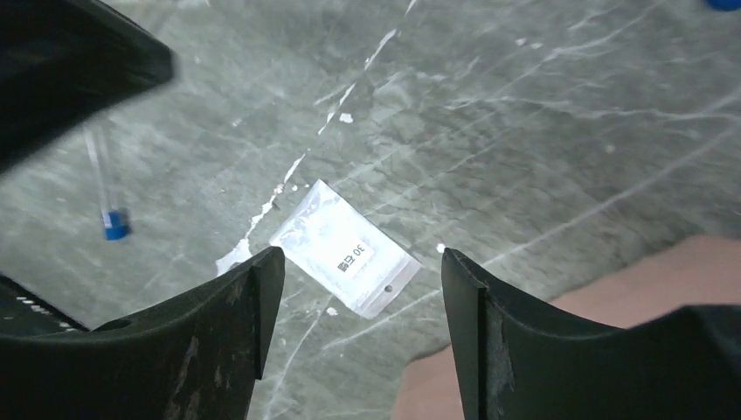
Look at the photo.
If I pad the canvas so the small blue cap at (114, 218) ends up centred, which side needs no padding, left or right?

right

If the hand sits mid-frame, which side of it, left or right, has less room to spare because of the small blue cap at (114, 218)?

left

